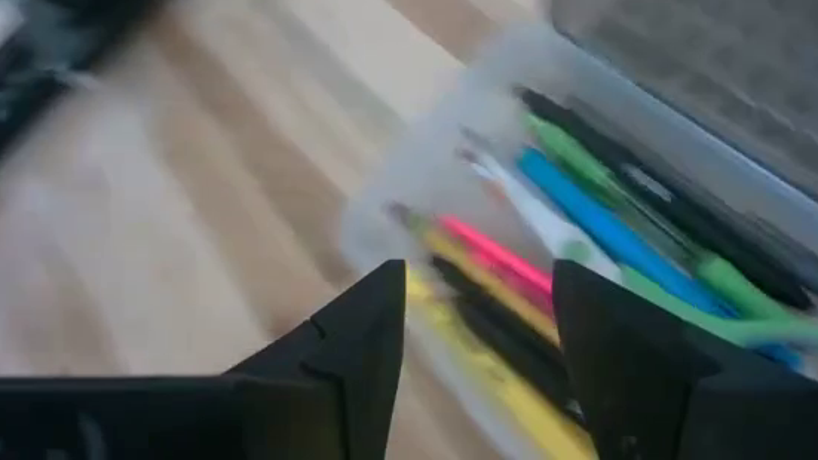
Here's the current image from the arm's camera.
how far do my fingers have to go to hit the yellow Bic Brite Liner highlighter at (554,432), each way 3.6 centimeters right, 9.6 centimeters down, 4.6 centimeters forward
How far must the jaws travel forward to reach the level of the blue pen at (590,214)? 9.5 centimeters
Relative to the hand, does the blue pen at (590,214) fall on the left or right? Right
